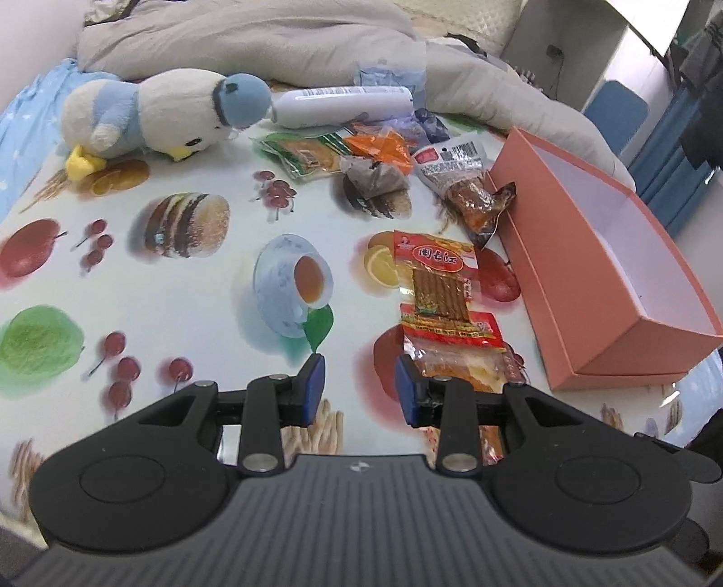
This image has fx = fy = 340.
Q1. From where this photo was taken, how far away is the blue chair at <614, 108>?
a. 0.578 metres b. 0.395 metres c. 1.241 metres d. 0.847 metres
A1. c

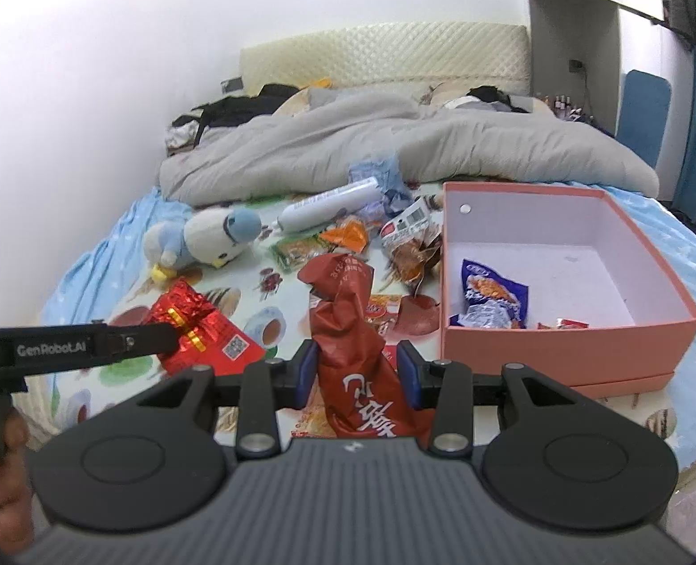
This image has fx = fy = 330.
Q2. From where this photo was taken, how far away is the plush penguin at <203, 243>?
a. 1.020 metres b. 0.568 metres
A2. b

